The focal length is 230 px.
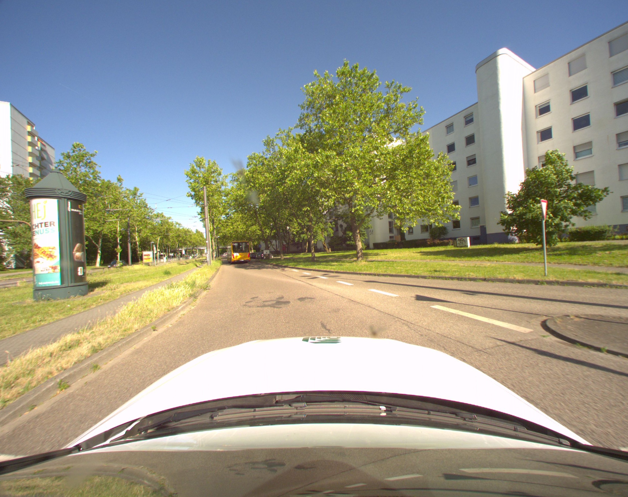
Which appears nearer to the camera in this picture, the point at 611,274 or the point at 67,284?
the point at 611,274

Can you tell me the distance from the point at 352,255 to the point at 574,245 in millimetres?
19357

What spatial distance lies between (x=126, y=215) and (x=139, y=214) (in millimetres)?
8424

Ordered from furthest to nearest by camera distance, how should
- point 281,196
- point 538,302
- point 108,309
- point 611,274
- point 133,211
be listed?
point 133,211 > point 281,196 > point 611,274 > point 108,309 > point 538,302

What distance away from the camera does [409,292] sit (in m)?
7.49

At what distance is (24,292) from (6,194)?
52945mm

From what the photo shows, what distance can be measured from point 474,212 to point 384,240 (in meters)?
14.8

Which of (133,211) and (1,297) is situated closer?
(1,297)

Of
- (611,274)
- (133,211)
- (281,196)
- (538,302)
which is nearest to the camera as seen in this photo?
(538,302)

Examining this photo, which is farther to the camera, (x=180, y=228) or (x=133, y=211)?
(x=180, y=228)

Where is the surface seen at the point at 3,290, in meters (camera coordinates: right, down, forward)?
(-21.28, 2.88, 15.85)

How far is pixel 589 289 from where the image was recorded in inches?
268

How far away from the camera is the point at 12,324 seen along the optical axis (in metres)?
6.04

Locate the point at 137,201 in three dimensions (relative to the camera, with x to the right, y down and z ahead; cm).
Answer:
(-3223, -799, 4200)

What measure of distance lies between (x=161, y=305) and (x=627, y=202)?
115ft

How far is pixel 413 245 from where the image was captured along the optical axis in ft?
113

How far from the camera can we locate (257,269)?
68.1 feet

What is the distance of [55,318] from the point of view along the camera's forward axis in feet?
20.7

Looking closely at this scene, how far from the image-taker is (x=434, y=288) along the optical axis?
319 inches

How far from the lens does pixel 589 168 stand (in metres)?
22.4

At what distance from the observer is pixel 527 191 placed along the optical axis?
16.7 metres

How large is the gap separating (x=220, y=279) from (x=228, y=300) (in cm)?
697

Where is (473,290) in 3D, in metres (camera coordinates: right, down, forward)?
(4.88, 1.35, 7.37)
